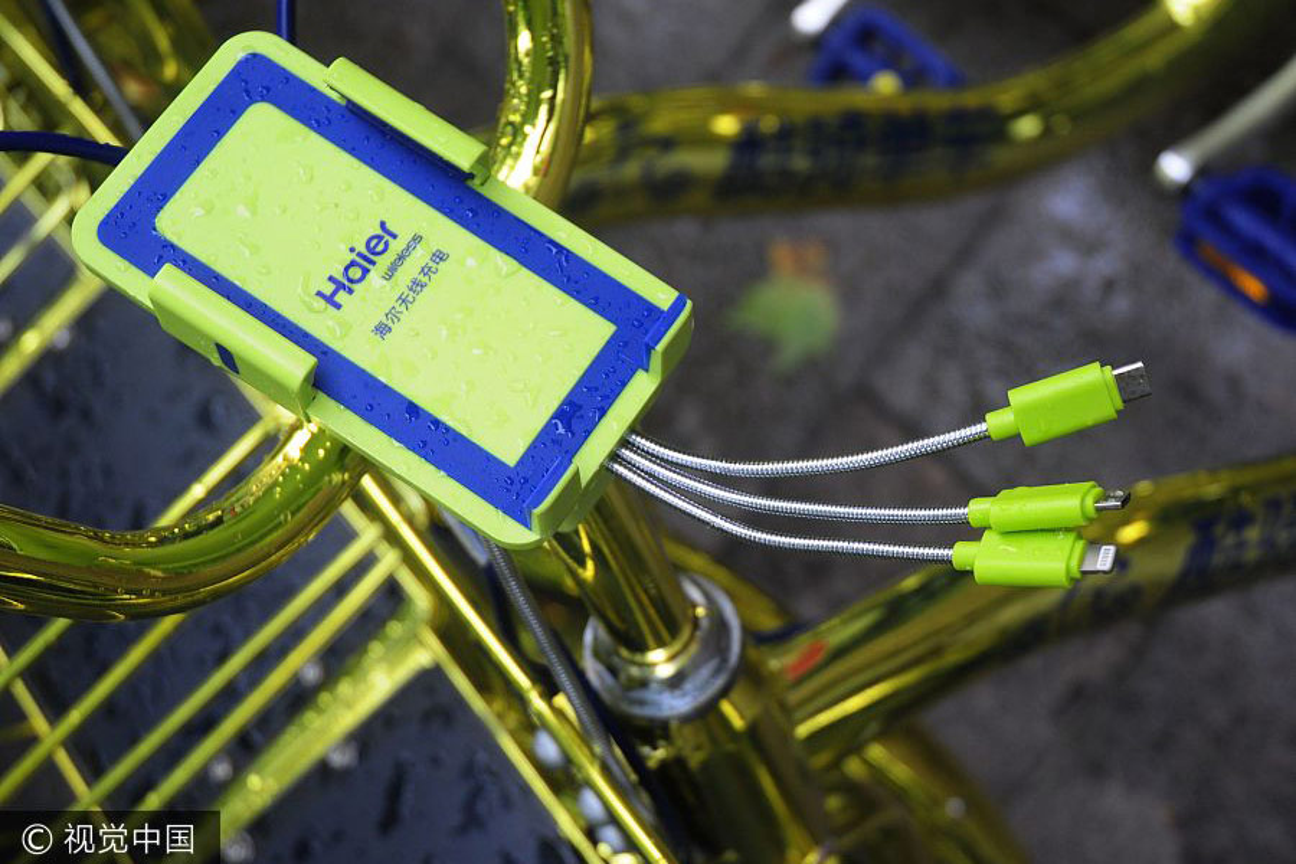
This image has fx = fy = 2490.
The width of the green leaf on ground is 6 centimetres.
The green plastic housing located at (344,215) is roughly 9 centimetres across.
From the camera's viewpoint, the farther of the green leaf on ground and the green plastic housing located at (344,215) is the green leaf on ground.
